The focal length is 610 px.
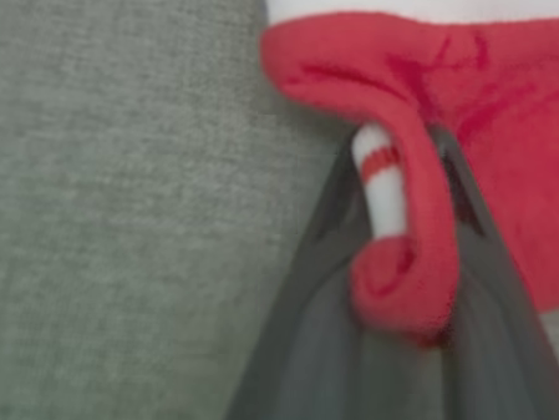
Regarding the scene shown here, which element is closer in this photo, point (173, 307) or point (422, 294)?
point (422, 294)

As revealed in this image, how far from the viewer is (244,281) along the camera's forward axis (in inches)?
3.70

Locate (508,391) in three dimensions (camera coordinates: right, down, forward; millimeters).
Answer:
(23, 19, 63)

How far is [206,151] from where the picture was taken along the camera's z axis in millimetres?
99

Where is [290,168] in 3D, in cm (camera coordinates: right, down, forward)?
(0.2, -0.6, 9.8)

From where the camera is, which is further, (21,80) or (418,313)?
(21,80)

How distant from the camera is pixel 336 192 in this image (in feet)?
0.280

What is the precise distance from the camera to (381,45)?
0.297 ft

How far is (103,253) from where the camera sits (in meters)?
0.095

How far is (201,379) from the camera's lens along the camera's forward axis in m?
0.091

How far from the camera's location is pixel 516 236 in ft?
0.290

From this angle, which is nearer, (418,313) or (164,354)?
(418,313)

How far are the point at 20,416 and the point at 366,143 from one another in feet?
0.184

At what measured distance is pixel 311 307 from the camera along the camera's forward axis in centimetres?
7.3

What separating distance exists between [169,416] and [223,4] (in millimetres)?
64

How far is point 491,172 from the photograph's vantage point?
0.091m

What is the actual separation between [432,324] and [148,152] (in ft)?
0.167

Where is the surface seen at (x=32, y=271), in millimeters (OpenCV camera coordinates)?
(-33, 8, 94)

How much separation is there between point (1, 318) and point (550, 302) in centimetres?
7.7

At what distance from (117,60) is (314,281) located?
0.168ft

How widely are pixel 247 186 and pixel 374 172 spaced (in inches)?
0.89
